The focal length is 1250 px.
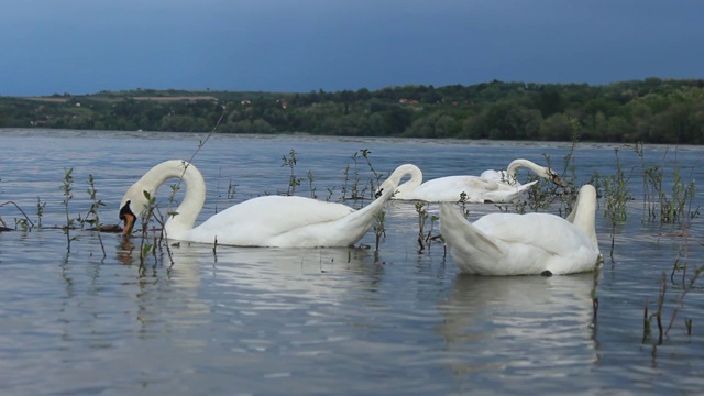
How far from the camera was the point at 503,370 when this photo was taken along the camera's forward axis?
22.4ft

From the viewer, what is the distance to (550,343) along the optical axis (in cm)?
759

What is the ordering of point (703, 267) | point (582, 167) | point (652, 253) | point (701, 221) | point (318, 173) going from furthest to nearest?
point (582, 167)
point (318, 173)
point (701, 221)
point (652, 253)
point (703, 267)

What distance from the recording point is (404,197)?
837 inches

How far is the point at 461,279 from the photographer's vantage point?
412 inches

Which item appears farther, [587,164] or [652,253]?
[587,164]

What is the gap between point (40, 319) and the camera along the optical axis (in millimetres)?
8102

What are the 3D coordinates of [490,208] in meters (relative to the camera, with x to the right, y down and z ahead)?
(2.15, 0.16, 19.42)

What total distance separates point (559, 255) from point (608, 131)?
61.1 m

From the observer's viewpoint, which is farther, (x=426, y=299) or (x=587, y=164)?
(x=587, y=164)

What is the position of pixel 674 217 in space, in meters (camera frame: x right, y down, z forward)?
(4.34, 0.26, 16.73)

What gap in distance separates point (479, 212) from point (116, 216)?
541 centimetres

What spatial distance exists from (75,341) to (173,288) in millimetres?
2216

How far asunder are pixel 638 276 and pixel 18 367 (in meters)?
6.07

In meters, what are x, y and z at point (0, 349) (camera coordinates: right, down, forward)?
(-2.00, 0.86, 7.10)

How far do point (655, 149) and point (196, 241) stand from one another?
44.1 metres

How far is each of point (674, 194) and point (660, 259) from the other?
389 cm

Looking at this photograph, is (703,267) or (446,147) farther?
(446,147)

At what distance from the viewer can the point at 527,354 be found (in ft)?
23.7

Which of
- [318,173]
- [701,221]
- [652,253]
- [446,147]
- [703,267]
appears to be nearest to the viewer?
[703,267]

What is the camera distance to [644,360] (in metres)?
7.20

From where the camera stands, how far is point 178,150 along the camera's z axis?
4650 centimetres

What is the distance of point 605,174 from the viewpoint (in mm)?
31141
